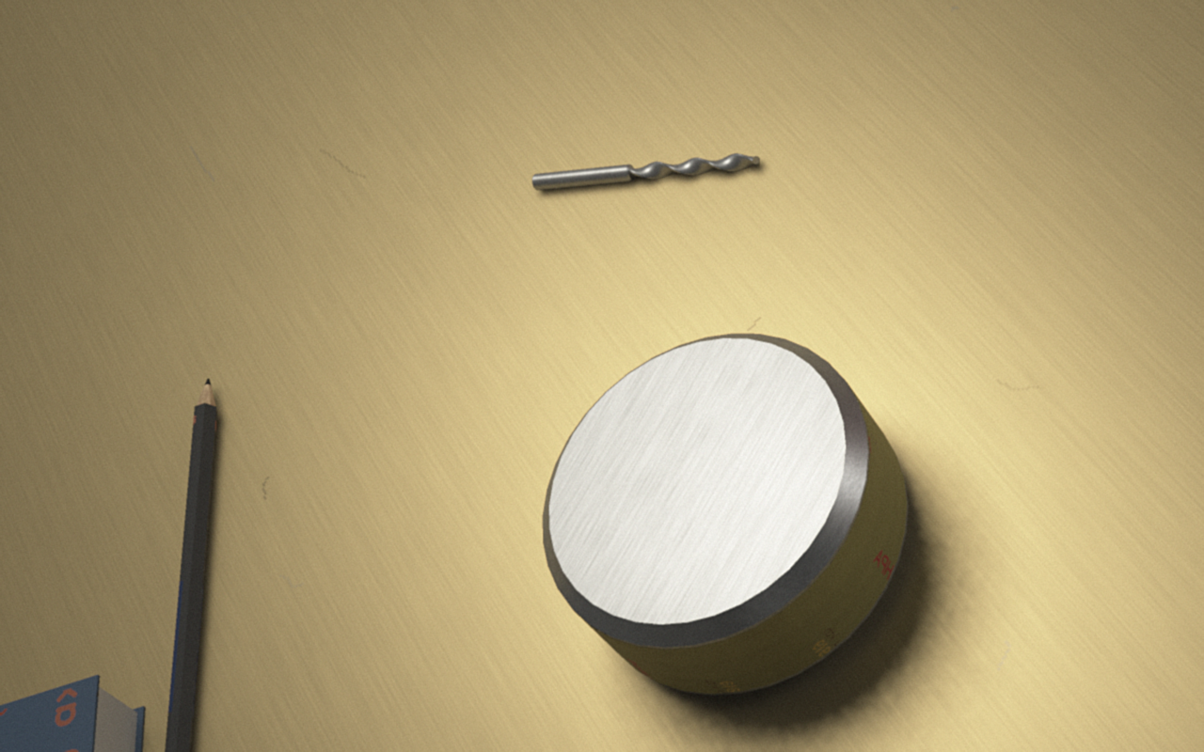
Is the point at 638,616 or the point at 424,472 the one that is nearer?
the point at 638,616

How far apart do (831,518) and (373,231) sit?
0.222 meters

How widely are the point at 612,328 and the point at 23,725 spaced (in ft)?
0.629

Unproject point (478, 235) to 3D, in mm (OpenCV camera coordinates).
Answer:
(-36, -41, 675)

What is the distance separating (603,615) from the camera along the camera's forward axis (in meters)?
0.541

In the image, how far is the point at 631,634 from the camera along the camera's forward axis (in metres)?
0.536

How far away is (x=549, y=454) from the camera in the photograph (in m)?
0.619

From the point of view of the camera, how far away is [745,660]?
535mm

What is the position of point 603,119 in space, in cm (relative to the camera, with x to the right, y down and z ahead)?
(0.0, -7.5, 67.6)

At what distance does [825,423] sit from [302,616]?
0.557 feet

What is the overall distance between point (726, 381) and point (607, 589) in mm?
59

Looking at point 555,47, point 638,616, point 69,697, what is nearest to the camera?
point 638,616

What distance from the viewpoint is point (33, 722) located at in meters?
0.622

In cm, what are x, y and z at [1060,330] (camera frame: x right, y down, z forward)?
(11.2, -1.1, 56.6)

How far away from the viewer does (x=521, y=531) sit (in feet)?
2.000

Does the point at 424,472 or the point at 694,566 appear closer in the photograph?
the point at 694,566

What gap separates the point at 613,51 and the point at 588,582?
0.204m

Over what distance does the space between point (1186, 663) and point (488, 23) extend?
12.64 inches

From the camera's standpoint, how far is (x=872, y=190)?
2.022 ft

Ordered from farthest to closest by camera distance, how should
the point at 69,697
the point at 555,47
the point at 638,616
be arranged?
the point at 555,47, the point at 69,697, the point at 638,616

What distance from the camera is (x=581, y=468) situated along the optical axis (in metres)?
0.565

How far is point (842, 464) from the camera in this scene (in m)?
0.531
